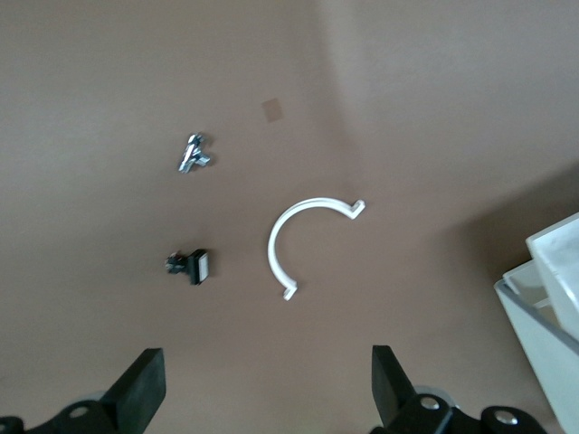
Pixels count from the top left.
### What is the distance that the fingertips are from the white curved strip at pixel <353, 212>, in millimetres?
397 millimetres away.

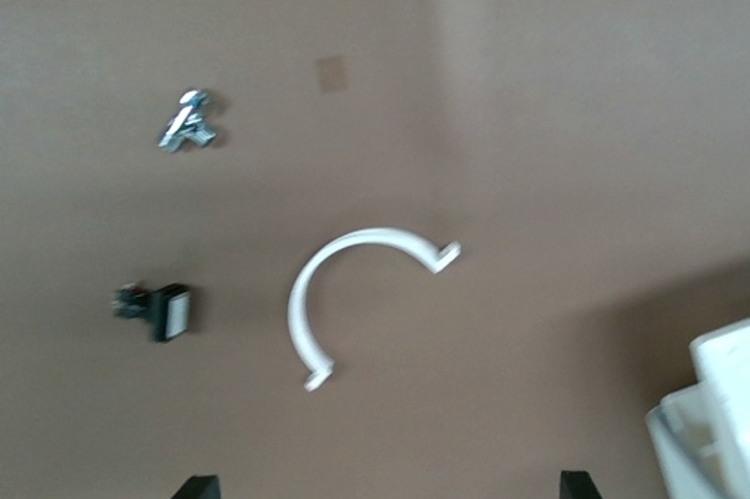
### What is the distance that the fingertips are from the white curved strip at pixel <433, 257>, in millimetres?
384 millimetres away.

